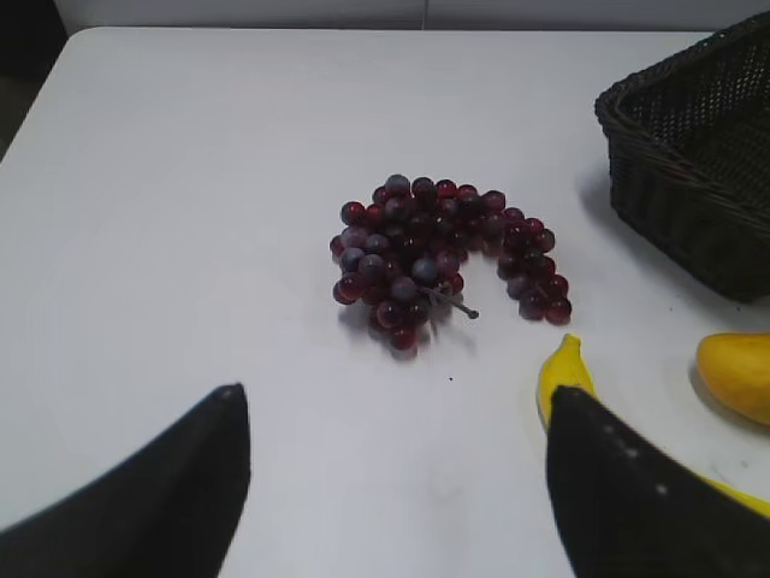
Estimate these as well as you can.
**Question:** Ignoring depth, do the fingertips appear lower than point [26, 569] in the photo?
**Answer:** no

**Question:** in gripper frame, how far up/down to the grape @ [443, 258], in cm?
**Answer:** down: 6.3 centimetres

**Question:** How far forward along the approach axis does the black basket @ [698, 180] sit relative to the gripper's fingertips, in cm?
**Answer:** about 28.3 centimetres

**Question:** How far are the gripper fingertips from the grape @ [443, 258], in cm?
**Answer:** about 29.9 centimetres

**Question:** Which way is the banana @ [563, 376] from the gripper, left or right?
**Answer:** right

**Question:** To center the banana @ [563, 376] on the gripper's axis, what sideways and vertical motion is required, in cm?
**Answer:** right: 10.7 centimetres and down: 11.9 centimetres

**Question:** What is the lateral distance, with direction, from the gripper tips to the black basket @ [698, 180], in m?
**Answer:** right: 0.197 metres

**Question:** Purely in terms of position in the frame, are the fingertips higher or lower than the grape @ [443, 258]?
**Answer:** lower

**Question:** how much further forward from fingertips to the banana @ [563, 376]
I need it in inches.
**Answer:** about 8.9 inches

